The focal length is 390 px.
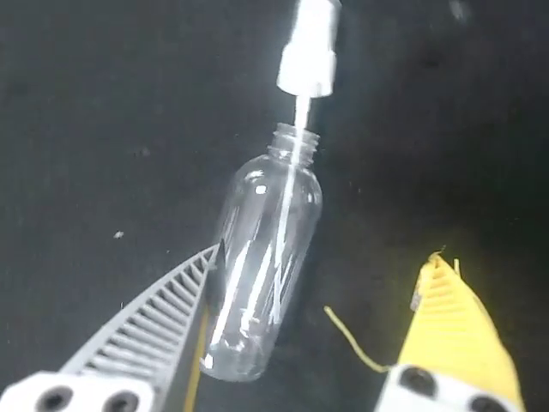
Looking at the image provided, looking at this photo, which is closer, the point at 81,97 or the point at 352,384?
the point at 352,384

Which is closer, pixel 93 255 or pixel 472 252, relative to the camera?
pixel 472 252

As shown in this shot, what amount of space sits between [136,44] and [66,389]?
0.668 ft

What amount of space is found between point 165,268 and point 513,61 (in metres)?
0.20

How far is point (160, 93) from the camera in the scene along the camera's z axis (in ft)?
0.73

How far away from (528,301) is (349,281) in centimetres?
7.1

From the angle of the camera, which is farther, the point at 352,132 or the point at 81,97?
the point at 81,97

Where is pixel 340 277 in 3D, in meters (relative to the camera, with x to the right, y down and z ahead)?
(0.036, 0.036, 0.185)

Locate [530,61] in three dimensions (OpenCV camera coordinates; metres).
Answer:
(0.104, -0.055, 0.153)

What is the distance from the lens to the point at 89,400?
7.2 cm

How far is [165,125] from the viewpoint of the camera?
0.728 ft

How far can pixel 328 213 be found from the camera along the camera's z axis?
186 millimetres

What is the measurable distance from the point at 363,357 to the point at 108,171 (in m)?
0.18

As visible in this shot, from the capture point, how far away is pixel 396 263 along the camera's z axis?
0.573 feet

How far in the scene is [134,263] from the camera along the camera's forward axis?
0.762ft

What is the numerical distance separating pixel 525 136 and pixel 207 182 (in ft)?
0.48

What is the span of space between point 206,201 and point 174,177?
0.03 metres

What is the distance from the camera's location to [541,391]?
152 millimetres

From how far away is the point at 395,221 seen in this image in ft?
0.57

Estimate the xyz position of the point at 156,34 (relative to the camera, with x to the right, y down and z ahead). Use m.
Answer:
(-0.061, -0.094, 0.222)

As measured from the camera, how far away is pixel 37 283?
26.0cm
